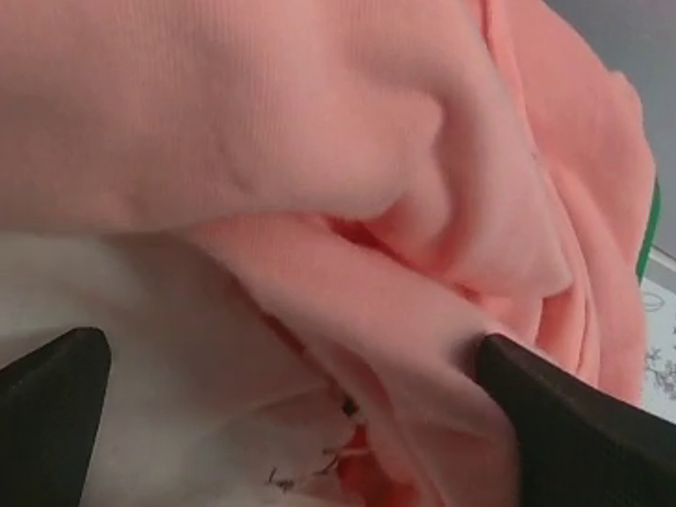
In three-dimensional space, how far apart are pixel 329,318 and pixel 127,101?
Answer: 0.047 meters
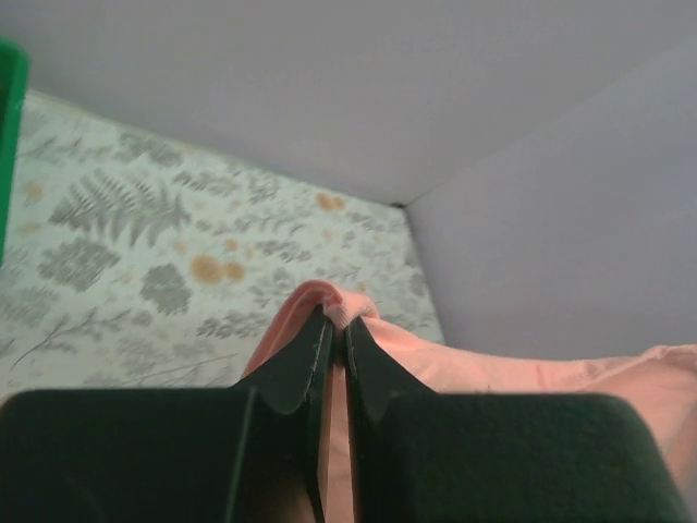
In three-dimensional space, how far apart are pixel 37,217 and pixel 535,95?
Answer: 0.721 meters
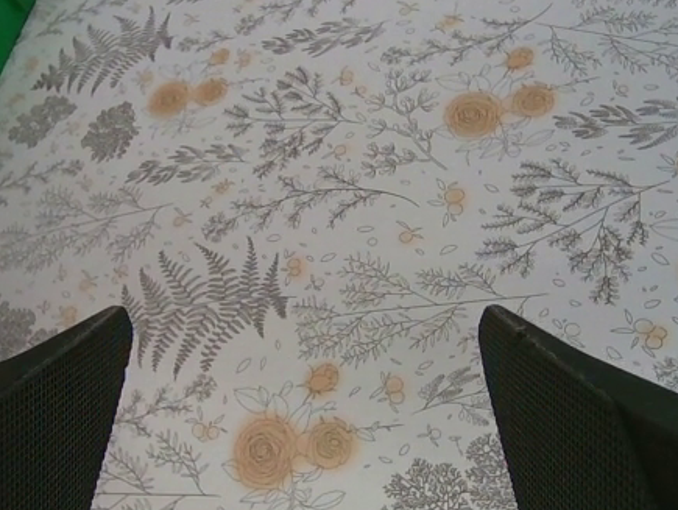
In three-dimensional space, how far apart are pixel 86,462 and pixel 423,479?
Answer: 0.257 meters
